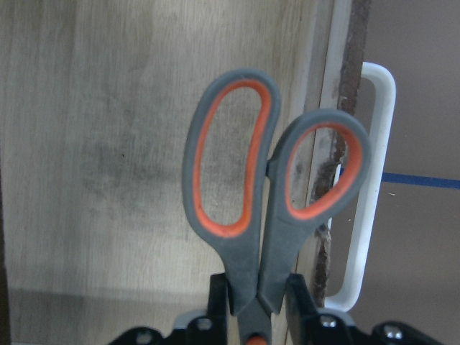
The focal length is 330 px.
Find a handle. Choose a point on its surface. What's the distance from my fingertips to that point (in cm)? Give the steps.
Where the fingertips would meet: at (256, 293), depth ≈ 16.0 cm
Handle: at (235, 241), depth ≈ 14.6 cm
Forward = object depth − fingertip depth = 14.6 − 16.0 = -1.4 cm
Right of the fingertips ≈ -1.0 cm
Down from the fingertips ≈ -2.8 cm
Distance = √(forward² + right² + down²) = √((-1.4)² + (-1.0)² + (-2.8)²) = 3.3 cm
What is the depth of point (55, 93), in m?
0.230
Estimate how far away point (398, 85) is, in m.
0.346
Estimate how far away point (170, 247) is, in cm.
25.1
